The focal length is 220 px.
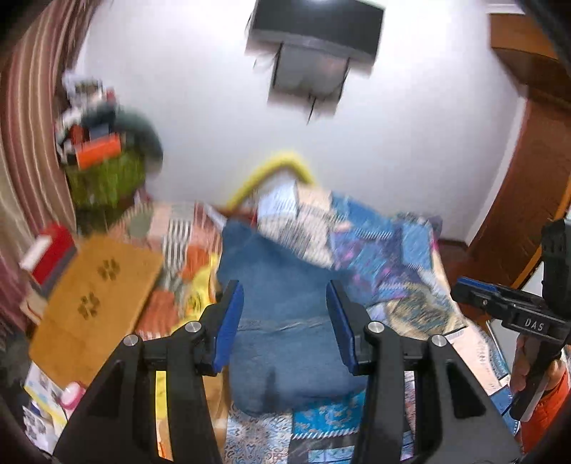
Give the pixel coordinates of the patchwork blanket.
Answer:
(389, 257)

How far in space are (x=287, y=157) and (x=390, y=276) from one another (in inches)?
41.26

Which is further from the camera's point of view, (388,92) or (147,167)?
(147,167)

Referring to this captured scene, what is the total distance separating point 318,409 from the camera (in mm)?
302

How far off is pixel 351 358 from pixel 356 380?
0.248m

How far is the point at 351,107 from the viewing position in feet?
3.793

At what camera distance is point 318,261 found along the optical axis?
1.875 feet

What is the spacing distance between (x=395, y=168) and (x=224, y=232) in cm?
142.9

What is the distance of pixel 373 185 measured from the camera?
1.486 m

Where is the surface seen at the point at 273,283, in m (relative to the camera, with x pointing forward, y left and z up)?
(0.310, 0.019, -0.076)

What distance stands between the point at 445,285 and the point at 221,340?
36.88 inches

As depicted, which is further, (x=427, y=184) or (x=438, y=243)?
(x=438, y=243)

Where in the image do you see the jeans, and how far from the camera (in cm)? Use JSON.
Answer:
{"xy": [285, 321], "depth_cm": 27.7}

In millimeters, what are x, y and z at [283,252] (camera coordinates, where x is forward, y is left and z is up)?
(357, 5, -36)

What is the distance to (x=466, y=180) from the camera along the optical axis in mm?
1440

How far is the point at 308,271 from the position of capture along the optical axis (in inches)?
14.29

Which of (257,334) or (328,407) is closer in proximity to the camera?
(257,334)

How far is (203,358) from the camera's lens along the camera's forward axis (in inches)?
2.55

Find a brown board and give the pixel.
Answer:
(96,296)

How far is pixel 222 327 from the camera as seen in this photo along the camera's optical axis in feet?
0.273
